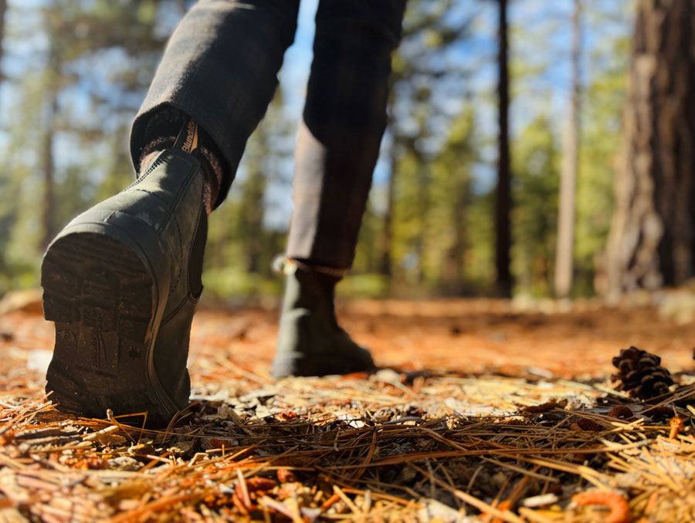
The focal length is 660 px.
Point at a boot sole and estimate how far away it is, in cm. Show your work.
Position in the image: (104, 325)
Edge pixels: (87, 224), (124, 421)
Span in the image = √((124 - 87)² + (421 - 224)²) = 200 px
Physical span ≈ 17.9 cm
Depth = focal length × physical span / span in the image = 660 × 17.9 / 200 = 59.1 cm
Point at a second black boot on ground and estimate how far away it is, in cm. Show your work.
Position in the image: (314, 329)
Edge pixels: (289, 261), (328, 372)
Span in the image = √((328 - 289)² + (372 - 261)²) = 118 px
Physical span ≈ 16.3 cm
Depth = focal length × physical span / span in the image = 660 × 16.3 / 118 = 91.2 cm
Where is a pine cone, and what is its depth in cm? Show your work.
Position in the image: (641, 374)
Edge pixels: (613, 358), (668, 390)
Span in the image = √((668 - 613)² + (390 - 358)²) = 64 px
Physical span ≈ 7.0 cm
Depth = focal length × physical span / span in the image = 660 × 7.0 / 64 = 72.2 cm
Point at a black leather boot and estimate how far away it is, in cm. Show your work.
Position in the image: (129, 295)
Edge pixels: (101, 417), (164, 151)
Span in the image = √((164 - 101)² + (417 - 151)²) = 273 px
Physical span ≈ 24.7 cm
Depth = focal length × physical span / span in the image = 660 × 24.7 / 273 = 59.7 cm
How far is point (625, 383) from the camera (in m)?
0.74
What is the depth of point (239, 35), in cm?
73.1
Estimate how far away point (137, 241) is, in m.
0.57
